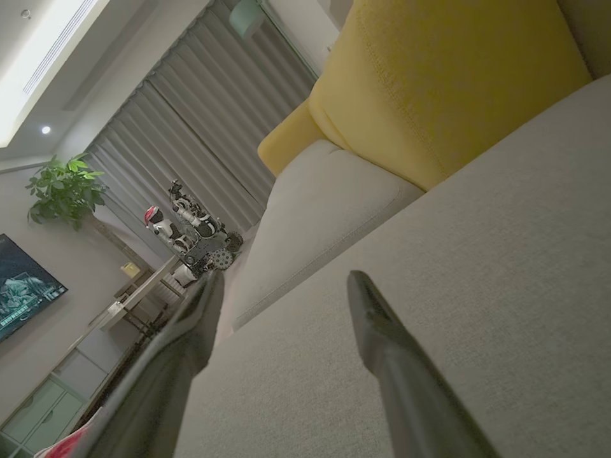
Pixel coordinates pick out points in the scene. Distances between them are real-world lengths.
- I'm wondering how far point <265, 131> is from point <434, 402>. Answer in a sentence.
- As the crow flies, point <434, 402> to point <265, 131> is 381.7 cm.
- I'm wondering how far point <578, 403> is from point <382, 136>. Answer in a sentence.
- As the crow flies, point <382, 136> to point <578, 403> is 65.6 cm.
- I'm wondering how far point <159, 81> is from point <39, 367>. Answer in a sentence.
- As the crow flies, point <39, 367> to point <159, 81> is 305.4 cm.
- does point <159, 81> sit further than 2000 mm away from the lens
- Yes.
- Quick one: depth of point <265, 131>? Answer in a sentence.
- The camera is separated from point <265, 131> by 367.1 cm.
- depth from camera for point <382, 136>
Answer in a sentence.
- In camera coordinates, point <382, 136> has a depth of 74.9 cm.
